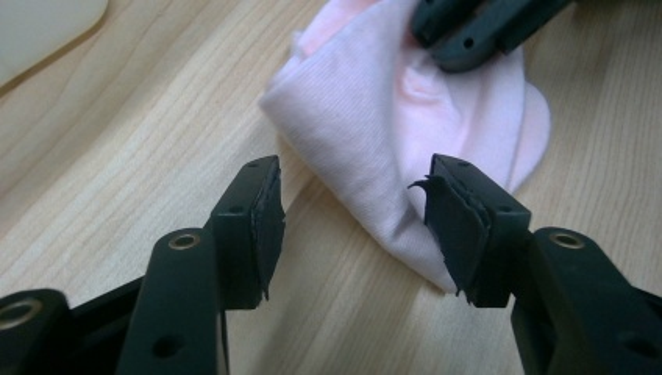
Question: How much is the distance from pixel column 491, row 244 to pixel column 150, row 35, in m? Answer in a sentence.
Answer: Pixel column 491, row 244 and pixel column 150, row 35 sit about 0.151 m from each other.

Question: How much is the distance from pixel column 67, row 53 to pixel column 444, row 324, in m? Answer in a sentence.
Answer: Pixel column 67, row 53 and pixel column 444, row 324 sit about 0.170 m from each other.

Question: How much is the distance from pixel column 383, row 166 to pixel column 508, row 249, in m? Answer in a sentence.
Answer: Pixel column 383, row 166 and pixel column 508, row 249 sit about 0.035 m from each other.

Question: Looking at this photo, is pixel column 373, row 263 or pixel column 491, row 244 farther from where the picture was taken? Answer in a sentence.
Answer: Depth comparison of pixel column 373, row 263 and pixel column 491, row 244: the farther is pixel column 373, row 263.

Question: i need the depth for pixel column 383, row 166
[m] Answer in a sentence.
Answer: From the viewpoint of this photo, pixel column 383, row 166 is 0.088 m away.

